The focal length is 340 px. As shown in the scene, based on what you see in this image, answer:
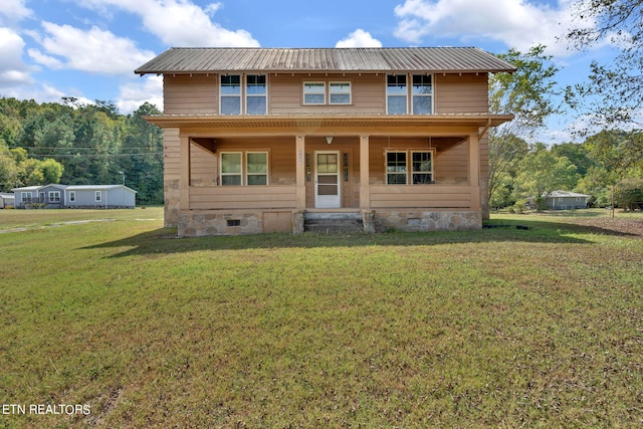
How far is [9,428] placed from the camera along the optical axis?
242 centimetres

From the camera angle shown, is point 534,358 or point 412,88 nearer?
point 534,358

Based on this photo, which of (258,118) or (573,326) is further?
(258,118)

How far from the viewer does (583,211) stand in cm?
2570

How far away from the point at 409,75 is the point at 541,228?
700 cm

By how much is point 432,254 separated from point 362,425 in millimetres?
4476

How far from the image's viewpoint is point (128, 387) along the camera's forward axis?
2.80 metres

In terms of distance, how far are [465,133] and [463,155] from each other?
2.82 metres

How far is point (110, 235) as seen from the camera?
35.9ft

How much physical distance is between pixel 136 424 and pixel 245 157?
1078cm

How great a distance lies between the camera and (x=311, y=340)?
11.0ft

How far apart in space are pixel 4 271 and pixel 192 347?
5.45 meters

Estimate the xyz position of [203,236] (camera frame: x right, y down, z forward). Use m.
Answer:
(-3.40, 0.64, 9.72)

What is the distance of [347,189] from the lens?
1243 centimetres

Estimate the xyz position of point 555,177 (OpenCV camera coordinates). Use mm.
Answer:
(23338, -3714, 33750)

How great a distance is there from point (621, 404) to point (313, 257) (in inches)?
181

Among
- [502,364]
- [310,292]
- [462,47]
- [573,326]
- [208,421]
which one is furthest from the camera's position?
[462,47]

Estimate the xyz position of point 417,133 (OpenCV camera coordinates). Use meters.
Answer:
(2.88, -2.44, 10.14)

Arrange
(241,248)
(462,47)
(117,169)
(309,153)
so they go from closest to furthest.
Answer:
1. (241,248)
2. (309,153)
3. (462,47)
4. (117,169)

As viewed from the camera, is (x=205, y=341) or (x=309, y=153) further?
(x=309, y=153)

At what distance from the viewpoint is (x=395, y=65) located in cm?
1263

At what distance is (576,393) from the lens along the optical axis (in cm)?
254

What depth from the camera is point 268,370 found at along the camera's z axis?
2.93m
